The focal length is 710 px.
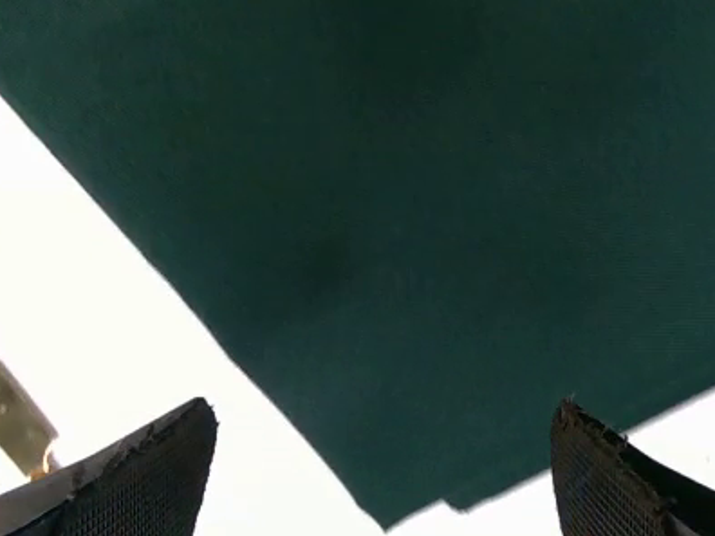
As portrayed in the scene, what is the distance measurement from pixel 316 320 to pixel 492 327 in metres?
0.052

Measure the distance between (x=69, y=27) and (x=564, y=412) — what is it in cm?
13.8

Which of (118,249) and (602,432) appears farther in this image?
(118,249)

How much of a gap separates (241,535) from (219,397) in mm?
62

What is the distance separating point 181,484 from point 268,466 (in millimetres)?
113

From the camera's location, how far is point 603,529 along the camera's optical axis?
102 millimetres

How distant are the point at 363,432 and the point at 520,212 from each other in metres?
0.086

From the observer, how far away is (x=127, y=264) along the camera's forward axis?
204mm

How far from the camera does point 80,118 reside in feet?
0.585

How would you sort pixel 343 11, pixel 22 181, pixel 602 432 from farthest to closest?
1. pixel 22 181
2. pixel 343 11
3. pixel 602 432

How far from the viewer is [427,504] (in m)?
0.239

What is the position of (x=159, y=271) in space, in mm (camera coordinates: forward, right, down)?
(197, -53, 1)

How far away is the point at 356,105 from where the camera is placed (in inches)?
7.01

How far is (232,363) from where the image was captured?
22.0 cm

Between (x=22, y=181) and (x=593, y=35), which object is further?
(x=22, y=181)

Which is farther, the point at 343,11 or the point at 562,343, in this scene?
the point at 562,343

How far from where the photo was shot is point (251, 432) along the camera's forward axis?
0.232 metres

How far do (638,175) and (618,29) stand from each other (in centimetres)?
3.8

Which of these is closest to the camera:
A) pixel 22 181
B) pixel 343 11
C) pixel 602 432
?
pixel 602 432

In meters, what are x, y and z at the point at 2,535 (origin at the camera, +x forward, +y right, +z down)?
(0.080, -0.040, 0.030)

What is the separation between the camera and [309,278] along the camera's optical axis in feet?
0.654

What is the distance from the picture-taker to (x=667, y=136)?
0.182m

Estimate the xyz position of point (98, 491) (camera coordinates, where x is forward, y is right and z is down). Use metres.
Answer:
(0.097, -0.035, 0.031)
